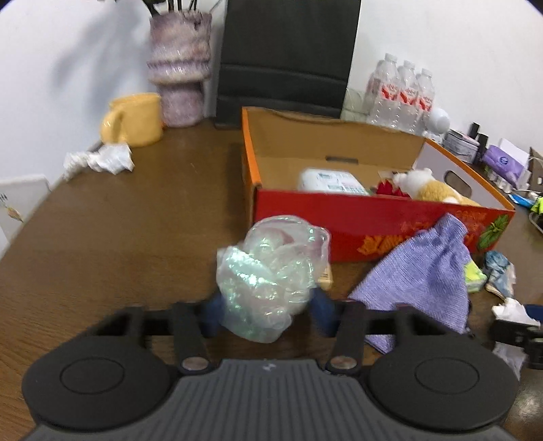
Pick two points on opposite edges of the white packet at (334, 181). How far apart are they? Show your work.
Real size: about 6.1 cm
Endpoints: (299, 179), (360, 184)
Size in the image = sqrt((360 - 299)^2 + (184 - 179)^2) = 61 px
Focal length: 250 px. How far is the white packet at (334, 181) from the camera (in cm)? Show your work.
Distance from the camera = focal length * real size / size in the image = 250 * 6.1 / 61 = 25.0 cm
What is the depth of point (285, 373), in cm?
5.6
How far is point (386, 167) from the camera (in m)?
0.408
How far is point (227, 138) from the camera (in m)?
0.423
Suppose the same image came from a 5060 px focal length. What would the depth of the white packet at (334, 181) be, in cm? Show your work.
Distance from the camera = focal length * real size / size in the image = 5060 * 6.1 / 61 = 506.0 cm
